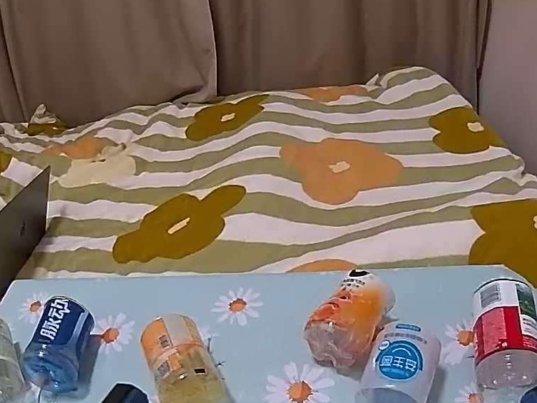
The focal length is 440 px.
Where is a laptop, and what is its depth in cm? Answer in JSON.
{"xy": [10, 257], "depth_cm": 78.7}
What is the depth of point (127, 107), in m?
1.486
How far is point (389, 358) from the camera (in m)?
0.349
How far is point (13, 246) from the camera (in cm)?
79.1
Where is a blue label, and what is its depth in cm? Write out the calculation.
Location: (399, 357)
Opposite edges: (375, 360), (423, 360)
Size in the image = 423 − 375 = 48 px
Physical size ≈ 3.9 cm
Distance from the camera = focal length × physical size ÷ size in the image = 440 × 3.9 ÷ 48 = 35.8 cm
